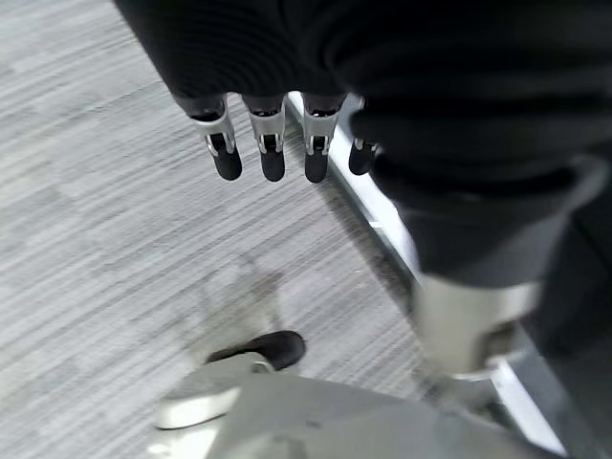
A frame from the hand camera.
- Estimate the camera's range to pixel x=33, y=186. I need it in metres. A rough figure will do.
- It's roughly 0.59m from the lens.
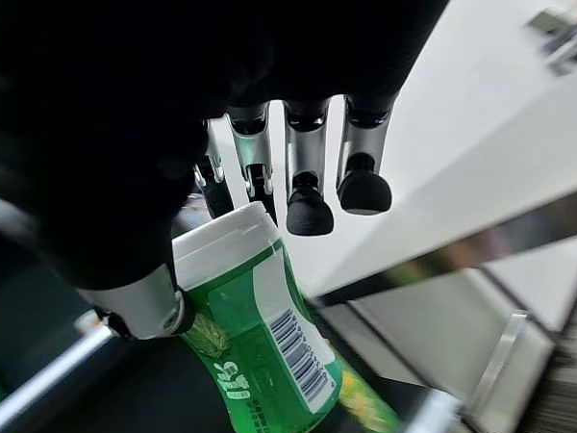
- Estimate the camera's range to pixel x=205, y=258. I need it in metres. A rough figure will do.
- It's roughly 0.11m from the lens.
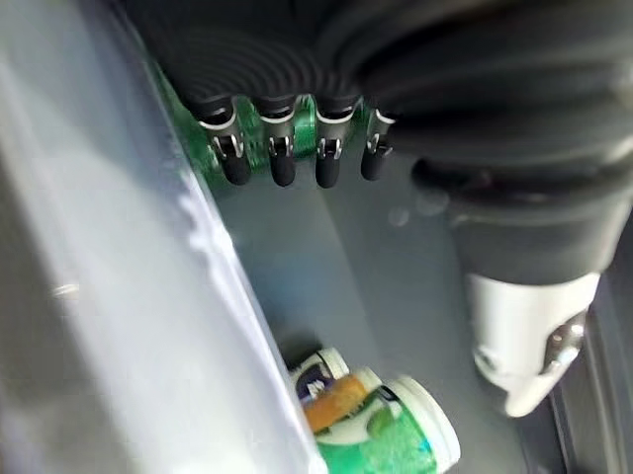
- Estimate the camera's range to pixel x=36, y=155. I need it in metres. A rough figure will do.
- It's roughly 0.05m from the lens.
